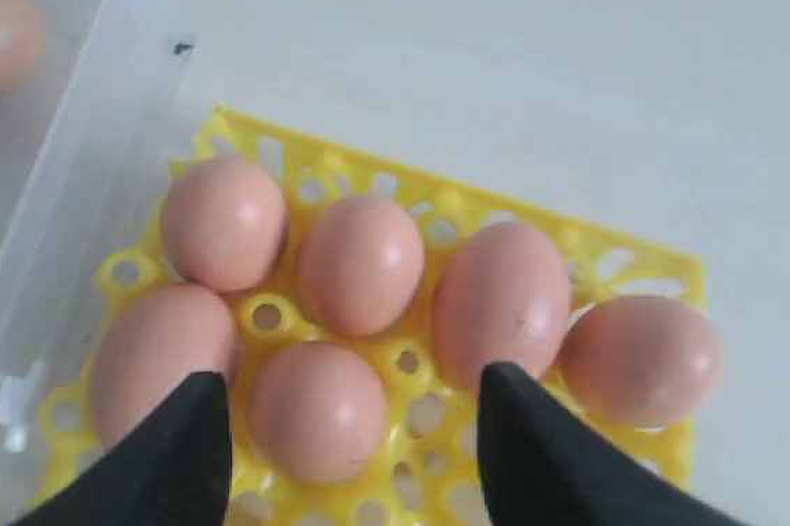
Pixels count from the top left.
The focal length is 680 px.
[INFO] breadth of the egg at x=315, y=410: 4 cm
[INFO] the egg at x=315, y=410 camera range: 19 cm
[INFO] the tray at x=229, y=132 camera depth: 26 cm
